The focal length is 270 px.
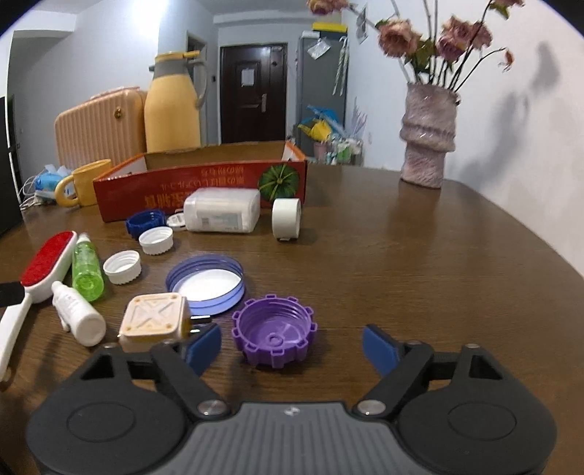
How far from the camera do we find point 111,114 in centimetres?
47.9

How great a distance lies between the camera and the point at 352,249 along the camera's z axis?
29.9 cm

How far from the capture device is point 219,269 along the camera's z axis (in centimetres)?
25.2

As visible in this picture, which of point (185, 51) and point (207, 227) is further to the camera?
point (185, 51)

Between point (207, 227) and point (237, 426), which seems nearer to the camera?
point (237, 426)

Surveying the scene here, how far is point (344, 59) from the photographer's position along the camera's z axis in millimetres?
2345

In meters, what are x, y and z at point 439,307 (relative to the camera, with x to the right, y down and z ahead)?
(0.129, 0.039, 0.214)

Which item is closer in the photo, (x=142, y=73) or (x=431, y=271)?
(x=431, y=271)

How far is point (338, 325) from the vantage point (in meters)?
0.199

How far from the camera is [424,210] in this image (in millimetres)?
421

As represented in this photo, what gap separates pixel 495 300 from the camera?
21.9cm

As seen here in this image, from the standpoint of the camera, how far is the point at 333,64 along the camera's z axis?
2.404 m

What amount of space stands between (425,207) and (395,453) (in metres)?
0.474

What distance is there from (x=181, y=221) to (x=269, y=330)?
223 mm

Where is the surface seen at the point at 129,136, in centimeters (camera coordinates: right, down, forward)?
(-39.7, -30.9, 51.6)

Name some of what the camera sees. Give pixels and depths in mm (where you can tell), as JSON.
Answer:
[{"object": "blue-rimmed lid", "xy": [205, 283], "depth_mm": 232}, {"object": "cream plug cube", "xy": [155, 322], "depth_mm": 148}, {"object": "purple cap", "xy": [275, 336], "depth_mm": 173}, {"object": "blue cap", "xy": [144, 221]}, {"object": "clear plastic case", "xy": [221, 214]}, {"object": "tape roll", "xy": [287, 219], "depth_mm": 284}]

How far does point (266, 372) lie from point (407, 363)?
107 millimetres

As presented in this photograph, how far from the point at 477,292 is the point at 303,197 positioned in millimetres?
266
